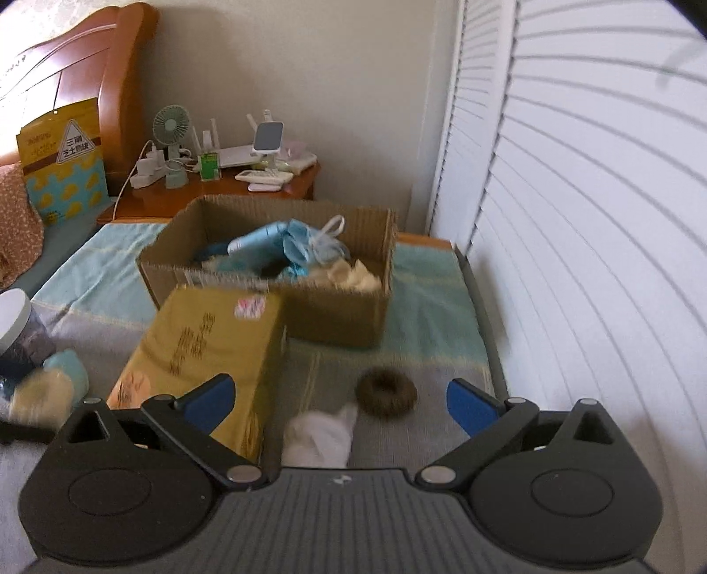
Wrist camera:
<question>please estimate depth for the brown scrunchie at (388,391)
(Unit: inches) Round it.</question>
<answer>The camera is 9in from the brown scrunchie at (388,391).</answer>
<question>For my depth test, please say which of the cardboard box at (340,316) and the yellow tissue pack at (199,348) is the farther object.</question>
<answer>The cardboard box sits farther back.</answer>
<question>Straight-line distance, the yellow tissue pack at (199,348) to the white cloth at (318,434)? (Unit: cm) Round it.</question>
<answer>It's about 9cm.</answer>
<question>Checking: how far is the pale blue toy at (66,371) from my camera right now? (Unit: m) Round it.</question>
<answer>It's roughly 0.19m from the lens.</answer>
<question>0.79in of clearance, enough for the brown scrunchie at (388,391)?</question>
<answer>no</answer>
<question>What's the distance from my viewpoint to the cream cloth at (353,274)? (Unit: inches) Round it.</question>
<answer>Roughly 10in from the viewpoint.</answer>
